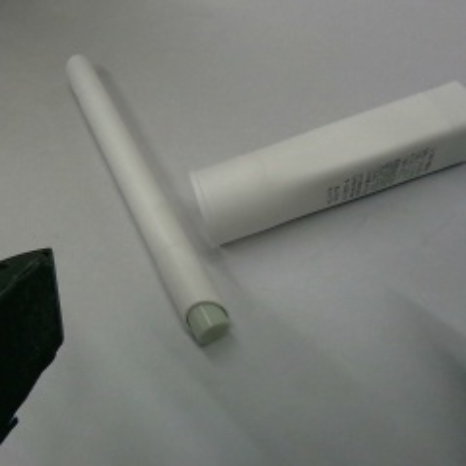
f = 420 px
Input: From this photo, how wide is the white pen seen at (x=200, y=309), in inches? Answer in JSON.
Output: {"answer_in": 0.4}
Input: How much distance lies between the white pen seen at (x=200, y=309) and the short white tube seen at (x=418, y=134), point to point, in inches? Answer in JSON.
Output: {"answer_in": 3.1}
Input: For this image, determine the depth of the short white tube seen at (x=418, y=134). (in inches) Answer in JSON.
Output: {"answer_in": 4.8}
